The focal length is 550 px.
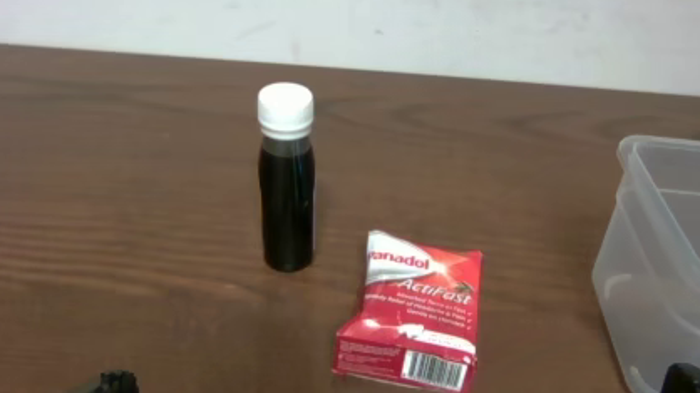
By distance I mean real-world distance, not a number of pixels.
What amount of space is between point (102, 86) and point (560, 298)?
436 millimetres

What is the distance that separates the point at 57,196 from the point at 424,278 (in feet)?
0.856

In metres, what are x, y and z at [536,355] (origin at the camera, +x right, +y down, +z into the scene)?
(0.106, 0.090, 0.300)

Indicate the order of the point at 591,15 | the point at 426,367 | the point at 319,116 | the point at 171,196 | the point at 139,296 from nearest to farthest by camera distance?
the point at 426,367 → the point at 139,296 → the point at 171,196 → the point at 319,116 → the point at 591,15

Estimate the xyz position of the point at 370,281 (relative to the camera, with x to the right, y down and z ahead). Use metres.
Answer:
(0.012, 0.046, 0.290)

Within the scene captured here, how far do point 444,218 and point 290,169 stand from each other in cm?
13.8

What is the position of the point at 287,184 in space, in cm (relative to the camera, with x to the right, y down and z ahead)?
(-3.4, -0.6, 30.8)

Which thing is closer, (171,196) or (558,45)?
(171,196)

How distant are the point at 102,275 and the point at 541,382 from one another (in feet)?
0.847

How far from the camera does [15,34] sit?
0.563 meters

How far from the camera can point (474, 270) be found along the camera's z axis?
30.1 centimetres

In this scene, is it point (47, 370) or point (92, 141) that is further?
point (92, 141)

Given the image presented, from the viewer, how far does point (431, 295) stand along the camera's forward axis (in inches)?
11.18

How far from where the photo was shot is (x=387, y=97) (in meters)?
0.537

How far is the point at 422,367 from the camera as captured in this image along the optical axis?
268mm

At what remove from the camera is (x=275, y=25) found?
553 millimetres

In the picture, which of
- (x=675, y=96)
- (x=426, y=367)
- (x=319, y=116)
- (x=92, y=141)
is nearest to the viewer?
(x=426, y=367)

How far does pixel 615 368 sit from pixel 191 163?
0.326 metres

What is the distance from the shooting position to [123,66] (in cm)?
55.2

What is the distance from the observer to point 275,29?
554 millimetres

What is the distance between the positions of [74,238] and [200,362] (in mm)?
132

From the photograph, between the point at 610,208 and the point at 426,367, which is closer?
the point at 426,367

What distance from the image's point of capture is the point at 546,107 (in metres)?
0.549
